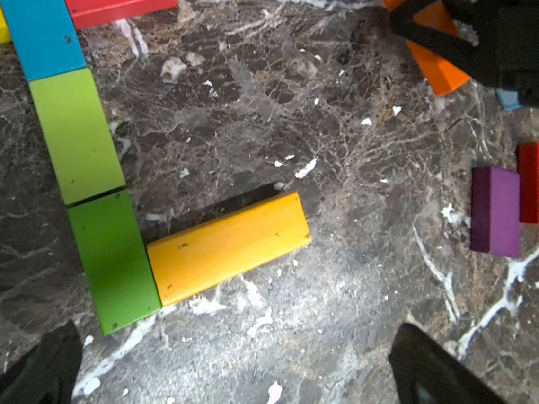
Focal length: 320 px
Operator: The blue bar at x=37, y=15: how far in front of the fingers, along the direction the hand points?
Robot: 111 mm
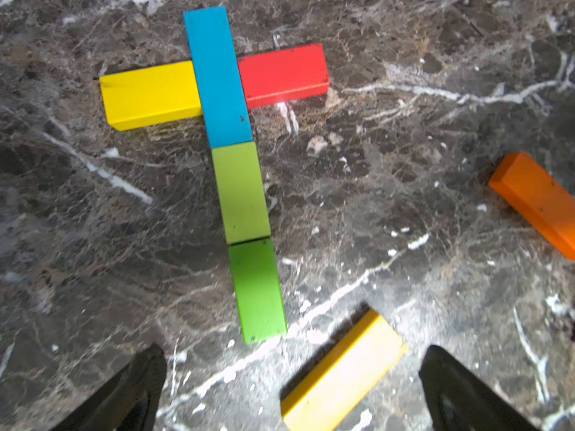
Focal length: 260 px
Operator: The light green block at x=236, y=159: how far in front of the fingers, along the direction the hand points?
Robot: 108 mm
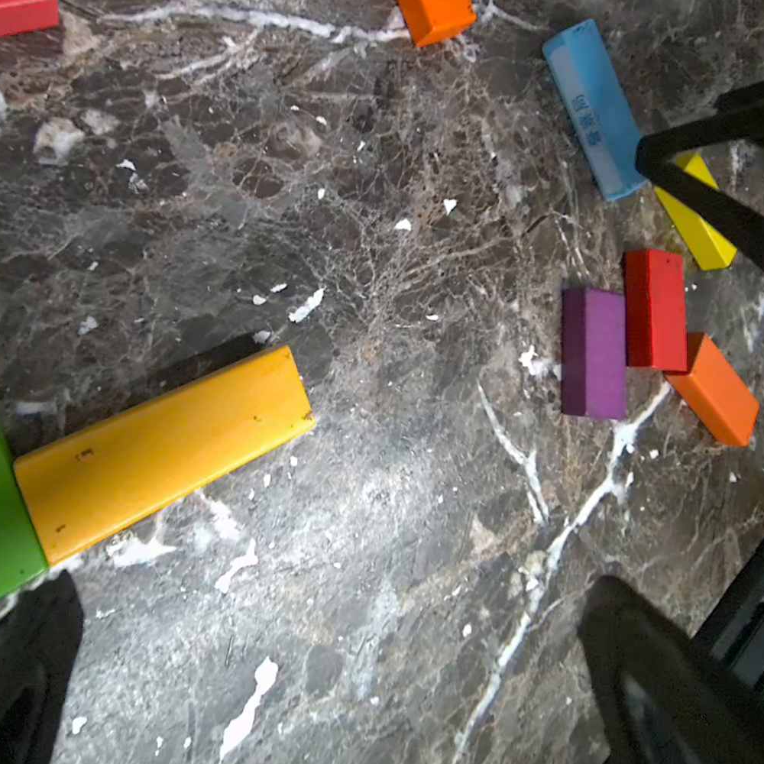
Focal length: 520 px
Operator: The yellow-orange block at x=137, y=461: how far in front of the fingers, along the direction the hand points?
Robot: 59 mm
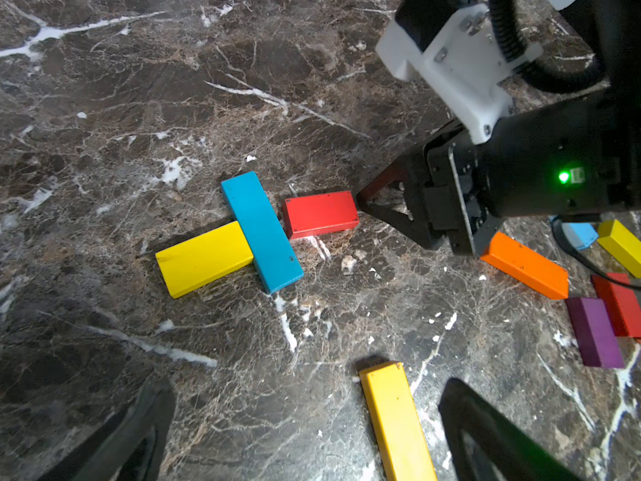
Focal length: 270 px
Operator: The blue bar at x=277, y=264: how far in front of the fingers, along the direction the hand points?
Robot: 110 mm
